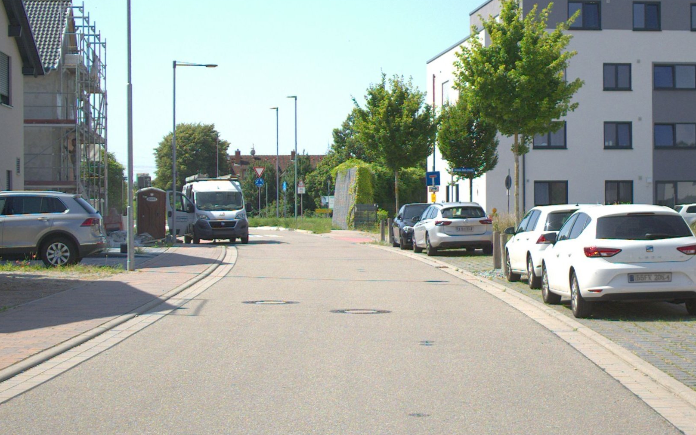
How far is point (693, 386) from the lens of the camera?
12.2 m

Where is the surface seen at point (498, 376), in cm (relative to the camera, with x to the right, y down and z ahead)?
(134, 141, 1314)

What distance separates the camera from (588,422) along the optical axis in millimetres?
10463

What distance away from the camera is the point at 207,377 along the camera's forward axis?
12.7 metres

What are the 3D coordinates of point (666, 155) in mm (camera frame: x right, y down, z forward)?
(15490, -3007, 71669)

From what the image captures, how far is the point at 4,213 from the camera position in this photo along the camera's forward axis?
101 ft

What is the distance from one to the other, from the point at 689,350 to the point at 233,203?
4112 centimetres

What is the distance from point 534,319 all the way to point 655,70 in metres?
54.4

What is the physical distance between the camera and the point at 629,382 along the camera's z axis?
1278cm

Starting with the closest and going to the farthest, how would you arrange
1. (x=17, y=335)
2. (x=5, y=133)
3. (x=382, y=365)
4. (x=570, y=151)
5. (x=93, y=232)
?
(x=382, y=365)
(x=17, y=335)
(x=93, y=232)
(x=5, y=133)
(x=570, y=151)

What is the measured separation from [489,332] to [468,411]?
631cm

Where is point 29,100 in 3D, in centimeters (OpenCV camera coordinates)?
(-895, -326, 4151)

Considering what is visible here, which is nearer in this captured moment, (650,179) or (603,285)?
(603,285)

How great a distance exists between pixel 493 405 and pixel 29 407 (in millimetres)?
3442

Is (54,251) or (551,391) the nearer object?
(551,391)

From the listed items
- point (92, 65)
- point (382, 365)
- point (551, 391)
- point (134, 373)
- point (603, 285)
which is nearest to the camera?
point (551, 391)

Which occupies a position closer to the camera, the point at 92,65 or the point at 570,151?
the point at 92,65

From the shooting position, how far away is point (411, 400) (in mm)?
11381

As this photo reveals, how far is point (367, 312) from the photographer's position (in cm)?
2023

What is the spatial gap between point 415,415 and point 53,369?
3926mm

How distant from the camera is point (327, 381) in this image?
41.1ft

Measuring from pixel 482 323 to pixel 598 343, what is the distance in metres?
2.67

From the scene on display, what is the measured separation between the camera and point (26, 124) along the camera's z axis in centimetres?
4130
